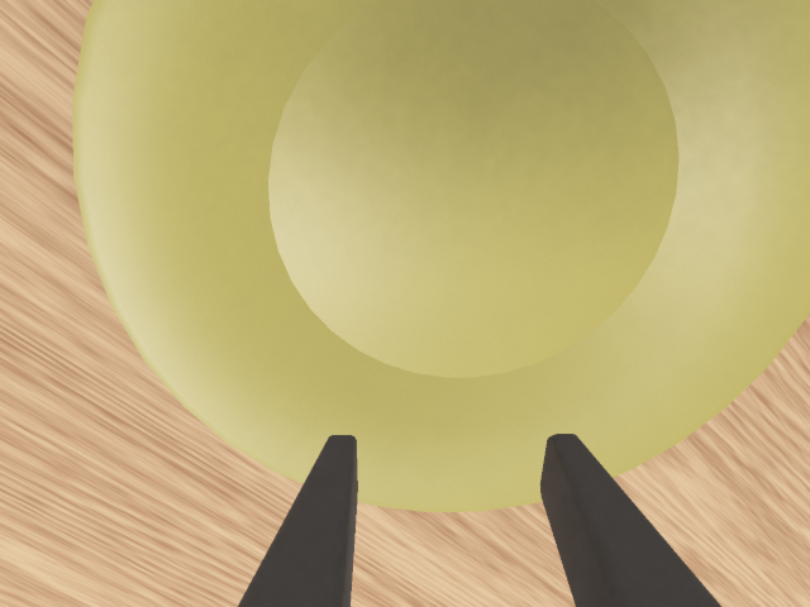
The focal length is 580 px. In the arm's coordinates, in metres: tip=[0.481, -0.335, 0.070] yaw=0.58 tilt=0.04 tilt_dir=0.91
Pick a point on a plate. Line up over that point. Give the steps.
Plate: at (448, 223)
Where the gripper would land: (409, 255)
Offset right in the image ≈ 0.011 m
Offset up in the image ≈ 0.010 m
Image right, in the arm's axes = (cos(yaw), sin(yaw)) = (cos(0.58), sin(0.58)) = (0.836, 0.548)
Image up, in the arm's axes = (-sin(yaw), cos(yaw)) = (-0.548, 0.836)
Move = offset right × image right + offset up × image up = 0.011 × (0.836, 0.548) + 0.010 × (-0.548, 0.836) = (0.004, 0.014) m
Target = tip + move = (0.481, -0.335) + (0.004, 0.014) = (0.485, -0.321) m
Distance to move = √(0.004² + 0.014²) = 0.015 m
Lined up to begin with (within 0.02 m)? 0.015 < 0.02, so yes
